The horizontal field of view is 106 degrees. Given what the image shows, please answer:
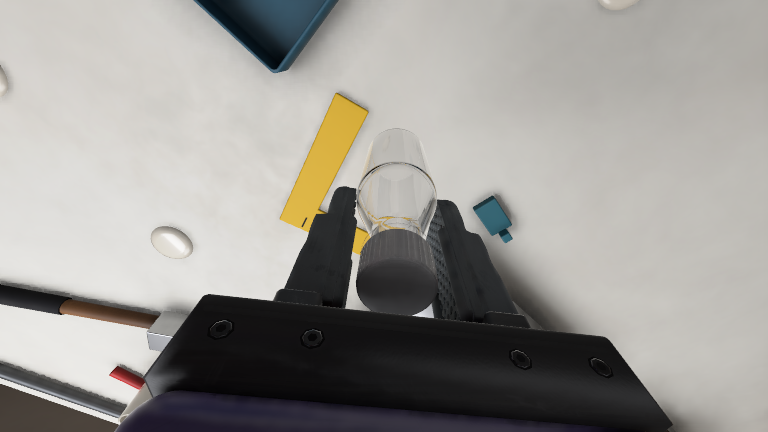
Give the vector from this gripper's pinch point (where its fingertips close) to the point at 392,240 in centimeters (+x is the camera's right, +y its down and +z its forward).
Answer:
(-0.2, 0.7, -6.1)

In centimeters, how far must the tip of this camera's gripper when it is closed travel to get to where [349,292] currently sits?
33.1

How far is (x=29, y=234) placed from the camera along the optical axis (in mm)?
404

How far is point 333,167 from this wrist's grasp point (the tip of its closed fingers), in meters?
0.214

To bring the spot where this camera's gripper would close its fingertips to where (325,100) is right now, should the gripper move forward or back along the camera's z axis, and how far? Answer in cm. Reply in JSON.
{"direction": "forward", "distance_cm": 16.1}

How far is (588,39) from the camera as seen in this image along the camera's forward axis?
28.6 cm

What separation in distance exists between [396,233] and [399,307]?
2.4cm

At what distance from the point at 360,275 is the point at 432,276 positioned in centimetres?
2.2

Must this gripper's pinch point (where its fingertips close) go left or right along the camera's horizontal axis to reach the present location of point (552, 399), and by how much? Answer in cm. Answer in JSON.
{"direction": "right", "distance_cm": 2.7}

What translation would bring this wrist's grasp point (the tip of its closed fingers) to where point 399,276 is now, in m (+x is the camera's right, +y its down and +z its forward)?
(0.000, 0.018, -0.065)

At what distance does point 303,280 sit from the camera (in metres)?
0.085

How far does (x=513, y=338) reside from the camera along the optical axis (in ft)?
0.215

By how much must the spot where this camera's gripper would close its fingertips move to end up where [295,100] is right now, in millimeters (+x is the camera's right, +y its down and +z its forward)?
(-100, -125, 162)

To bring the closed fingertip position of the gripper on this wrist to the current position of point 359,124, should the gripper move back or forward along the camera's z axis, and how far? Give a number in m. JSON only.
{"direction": "forward", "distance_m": 0.170}

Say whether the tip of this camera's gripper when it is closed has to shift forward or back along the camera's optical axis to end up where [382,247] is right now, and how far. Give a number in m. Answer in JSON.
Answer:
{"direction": "back", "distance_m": 0.063}

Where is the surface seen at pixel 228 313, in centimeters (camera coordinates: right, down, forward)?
(-3.2, 2.0, 6.0)

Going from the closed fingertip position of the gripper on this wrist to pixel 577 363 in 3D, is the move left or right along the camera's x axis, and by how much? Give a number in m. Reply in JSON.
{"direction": "right", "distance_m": 0.037}

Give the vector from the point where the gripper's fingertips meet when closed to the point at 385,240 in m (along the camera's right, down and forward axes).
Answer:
(-0.004, 0.007, -0.060)

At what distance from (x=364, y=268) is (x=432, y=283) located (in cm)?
2.1

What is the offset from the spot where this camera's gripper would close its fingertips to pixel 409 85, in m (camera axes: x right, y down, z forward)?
(0.022, -0.138, 0.154)
